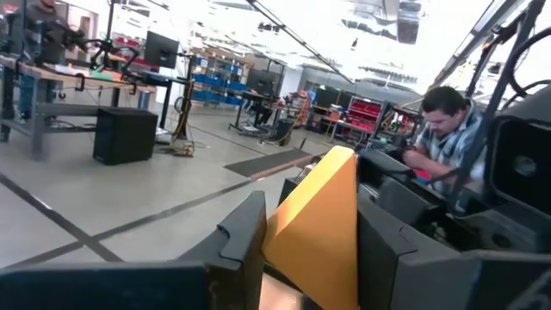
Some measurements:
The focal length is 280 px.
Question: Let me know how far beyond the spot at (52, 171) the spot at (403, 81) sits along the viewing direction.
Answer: ~9 feet

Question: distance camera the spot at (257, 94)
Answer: ~18 feet

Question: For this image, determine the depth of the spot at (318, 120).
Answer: ~19 feet

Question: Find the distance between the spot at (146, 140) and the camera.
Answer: ~11 feet

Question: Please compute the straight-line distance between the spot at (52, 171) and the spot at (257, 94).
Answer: ~12 feet

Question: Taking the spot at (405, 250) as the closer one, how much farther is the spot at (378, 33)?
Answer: ~16 feet

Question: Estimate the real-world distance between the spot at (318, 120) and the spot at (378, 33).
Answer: ~6 feet

